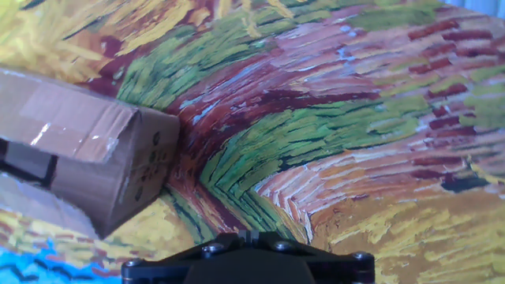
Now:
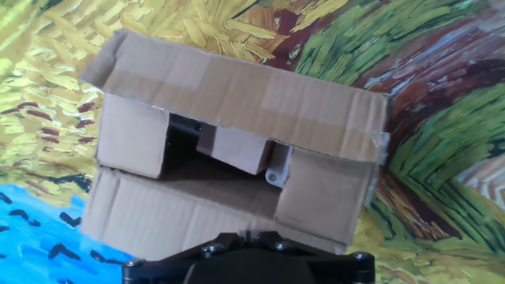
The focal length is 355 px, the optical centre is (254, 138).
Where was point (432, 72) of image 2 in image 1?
[234, 98]
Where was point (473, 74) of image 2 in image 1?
[266, 101]
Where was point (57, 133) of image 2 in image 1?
out of view
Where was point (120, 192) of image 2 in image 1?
out of view
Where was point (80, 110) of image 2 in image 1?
out of view
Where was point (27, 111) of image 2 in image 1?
out of view
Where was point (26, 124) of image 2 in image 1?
out of view
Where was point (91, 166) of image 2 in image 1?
out of view
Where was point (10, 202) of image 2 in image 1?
out of view
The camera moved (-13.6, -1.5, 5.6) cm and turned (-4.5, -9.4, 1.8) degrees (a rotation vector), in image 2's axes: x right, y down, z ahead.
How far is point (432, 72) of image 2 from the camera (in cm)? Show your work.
Same point in image 1: (234, 98)
Lens distortion: small
With the camera's turn undone = (234, 98) rotated by (4.5, 9.4, -1.8) degrees = (291, 69)
Disparity in x = 291 - 432 = -141 px
Pixels from centre = 291 - 254 = 37 px
Depth = (focal length * move right - pixels from centre * move ahead) / disparity = (355 * (-13.6) - 37 * 5.6) / (-141) = (-4828 - 207.2) / (-141) = -5035.2 / (-141) = 35.7 cm
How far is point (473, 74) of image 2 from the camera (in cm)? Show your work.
Same point in image 1: (266, 101)
Lens distortion: small
With the camera's turn undone = (266, 101) rotated by (4.5, 9.4, -1.8) degrees = (324, 70)
Disparity in x = 324 - 473 = -149 px
Pixels from centre = 324 - 254 = 70 px
Depth = (focal length * move right - pixels from centre * move ahead) / disparity = (355 * (-13.6) - 70 * 5.6) / (-149) = (-4828 - 392) / (-149) = -5220 / (-149) = 35.0 cm
